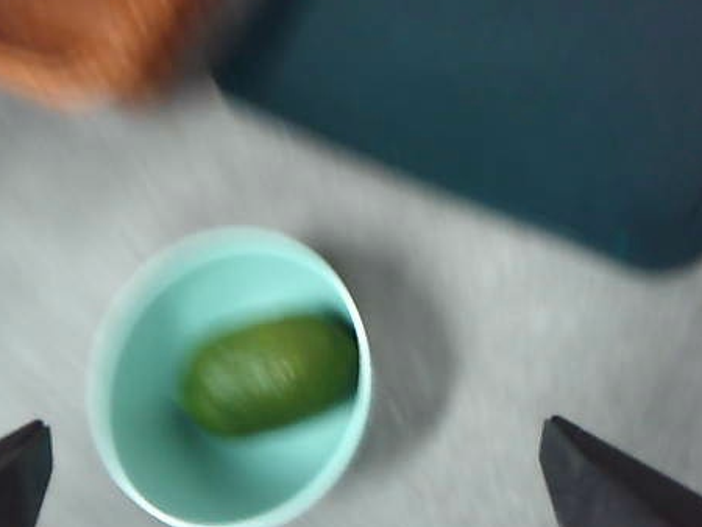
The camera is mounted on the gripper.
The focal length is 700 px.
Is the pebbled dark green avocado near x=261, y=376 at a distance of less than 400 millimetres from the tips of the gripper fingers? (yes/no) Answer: yes
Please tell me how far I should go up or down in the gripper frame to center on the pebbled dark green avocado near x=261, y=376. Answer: 66 millimetres down
